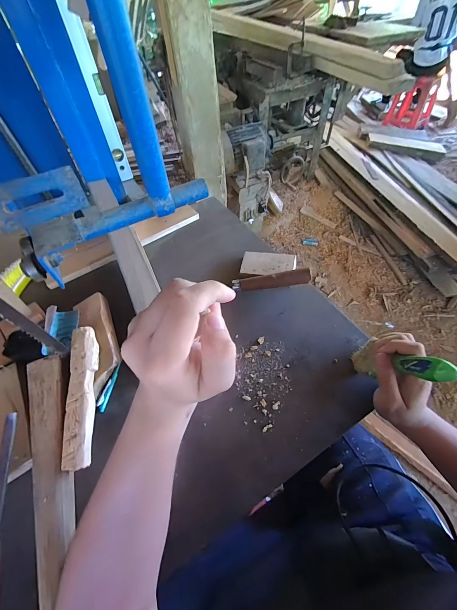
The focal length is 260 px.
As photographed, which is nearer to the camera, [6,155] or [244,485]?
[244,485]

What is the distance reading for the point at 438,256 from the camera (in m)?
1.375

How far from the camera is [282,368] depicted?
443mm

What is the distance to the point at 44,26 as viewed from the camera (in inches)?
18.20

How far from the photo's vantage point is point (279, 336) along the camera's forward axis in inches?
18.87

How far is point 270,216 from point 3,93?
1.392 m

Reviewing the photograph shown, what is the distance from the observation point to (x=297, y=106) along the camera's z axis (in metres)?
1.524

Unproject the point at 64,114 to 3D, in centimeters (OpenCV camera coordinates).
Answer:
(-36.9, -43.1, 57.2)

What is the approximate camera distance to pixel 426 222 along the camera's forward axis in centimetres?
143.2

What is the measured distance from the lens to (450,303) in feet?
4.392

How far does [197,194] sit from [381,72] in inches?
48.64

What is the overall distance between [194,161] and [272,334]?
2.949ft

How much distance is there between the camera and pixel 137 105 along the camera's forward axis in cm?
24.6

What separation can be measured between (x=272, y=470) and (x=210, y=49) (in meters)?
1.135

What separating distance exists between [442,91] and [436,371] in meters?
2.735

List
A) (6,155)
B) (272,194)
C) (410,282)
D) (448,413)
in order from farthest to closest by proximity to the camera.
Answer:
(272,194), (410,282), (448,413), (6,155)

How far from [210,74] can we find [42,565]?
3.980ft

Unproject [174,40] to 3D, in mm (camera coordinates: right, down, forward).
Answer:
(-162, -800, 767)

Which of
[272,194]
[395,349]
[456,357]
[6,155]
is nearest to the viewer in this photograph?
[395,349]

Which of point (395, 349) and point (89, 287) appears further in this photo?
point (89, 287)

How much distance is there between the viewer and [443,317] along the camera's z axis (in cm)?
130.5

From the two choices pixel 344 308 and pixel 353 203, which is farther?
pixel 353 203

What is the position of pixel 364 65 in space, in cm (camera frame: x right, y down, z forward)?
(56.3, -99.0, 106.5)
